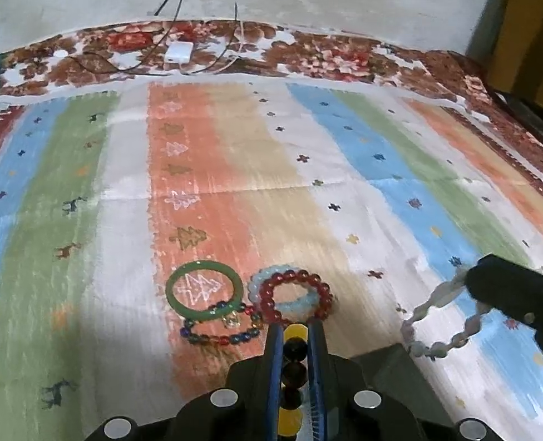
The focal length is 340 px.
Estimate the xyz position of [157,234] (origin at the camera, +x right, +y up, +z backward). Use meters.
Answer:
(-0.128, -0.015, -0.369)

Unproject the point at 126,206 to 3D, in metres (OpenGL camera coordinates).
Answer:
(-0.179, 0.020, -0.397)

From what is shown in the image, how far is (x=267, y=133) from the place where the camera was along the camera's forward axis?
1.920 ft

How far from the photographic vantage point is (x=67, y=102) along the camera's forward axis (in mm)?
605

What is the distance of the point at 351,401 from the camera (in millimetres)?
73

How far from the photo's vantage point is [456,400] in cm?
24.6

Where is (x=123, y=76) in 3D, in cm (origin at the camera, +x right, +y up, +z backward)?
(-35.7, 35.2, -72.0)

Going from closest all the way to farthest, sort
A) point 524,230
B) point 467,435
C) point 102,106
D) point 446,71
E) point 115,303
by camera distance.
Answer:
point 467,435, point 115,303, point 524,230, point 102,106, point 446,71

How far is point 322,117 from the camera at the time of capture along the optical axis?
0.672 m

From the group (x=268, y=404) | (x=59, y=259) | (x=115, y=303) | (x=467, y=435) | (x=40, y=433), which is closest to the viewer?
(x=467, y=435)

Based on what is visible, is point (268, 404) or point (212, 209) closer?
point (268, 404)

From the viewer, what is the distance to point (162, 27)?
0.894 meters

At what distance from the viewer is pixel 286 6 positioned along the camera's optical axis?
0.979 meters

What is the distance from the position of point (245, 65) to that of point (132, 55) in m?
0.312

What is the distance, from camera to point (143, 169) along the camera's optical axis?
1.499 feet

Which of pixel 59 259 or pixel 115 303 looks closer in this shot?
pixel 115 303

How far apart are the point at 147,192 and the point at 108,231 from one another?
0.265 feet

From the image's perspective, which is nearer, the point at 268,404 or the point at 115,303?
the point at 268,404

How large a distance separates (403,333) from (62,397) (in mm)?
318

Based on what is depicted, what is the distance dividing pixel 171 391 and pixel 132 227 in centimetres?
19.9

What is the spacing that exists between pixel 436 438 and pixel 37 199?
486mm

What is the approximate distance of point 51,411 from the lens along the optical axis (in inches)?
7.79

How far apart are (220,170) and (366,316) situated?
284 millimetres
